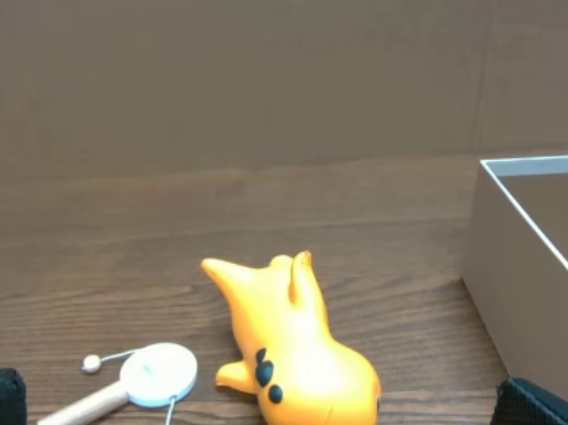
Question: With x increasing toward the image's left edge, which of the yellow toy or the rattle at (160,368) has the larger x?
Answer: the rattle

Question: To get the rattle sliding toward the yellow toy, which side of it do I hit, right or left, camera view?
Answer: left

